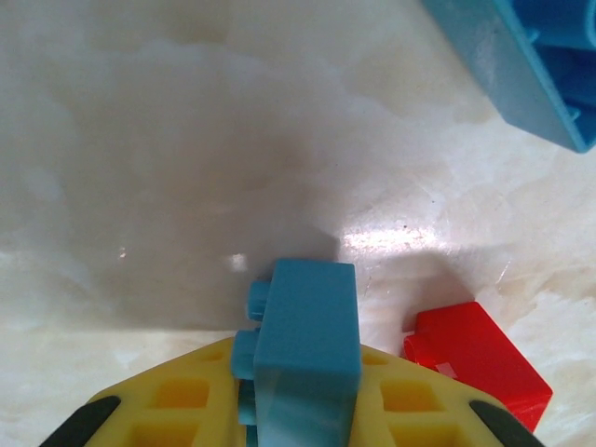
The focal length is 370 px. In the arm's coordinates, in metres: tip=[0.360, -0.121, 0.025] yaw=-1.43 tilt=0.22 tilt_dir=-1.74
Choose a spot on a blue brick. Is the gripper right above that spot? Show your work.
Blue brick: pixel (307, 321)
Where the gripper would land: (295, 360)
Offset right in the picture ≈ 0.000 m
Offset up in the picture ≈ 0.024 m
Picture right, in the arm's axes = (cos(yaw), sin(yaw)) = (cos(-1.43), sin(-1.43)) = (0.140, -0.990)
Picture up, in the arm's axes = (-sin(yaw), cos(yaw)) = (0.990, 0.140)
Move = offset right × picture right + offset up × picture up = 0.000 × (0.140, -0.990) + 0.024 × (0.990, 0.140) = (0.024, 0.003) m
Goal = tip + move = (0.360, -0.121) + (0.024, 0.003) = (0.384, -0.118) m
Distance to move = √(0.024² + 0.003²) = 0.024 m
Lined up (within 0.02 m)? 0.024 ≥ 0.02, so no
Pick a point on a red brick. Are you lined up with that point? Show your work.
Red brick: pixel (475, 358)
Where the gripper would land: (295, 360)
Offset right in the picture ≈ 0.046 m
Offset up in the picture ≈ -0.001 m
Picture right, in the arm's axes = (cos(yaw), sin(yaw)) = (cos(-1.43), sin(-1.43)) = (0.140, -0.990)
Picture up, in the arm's axes = (-sin(yaw), cos(yaw)) = (0.990, 0.140)
Move = offset right × picture right + offset up × picture up = 0.046 × (0.140, -0.990) + (-0.001) × (0.990, 0.140) = (0.005, -0.046) m
Goal = tip + move = (0.360, -0.121) + (0.005, -0.046) = (0.365, -0.167) m
Distance to move = √(0.005² + (-0.046)²) = 0.046 m
Lined up (within 0.02 m)? 0.046 ≥ 0.02, so no
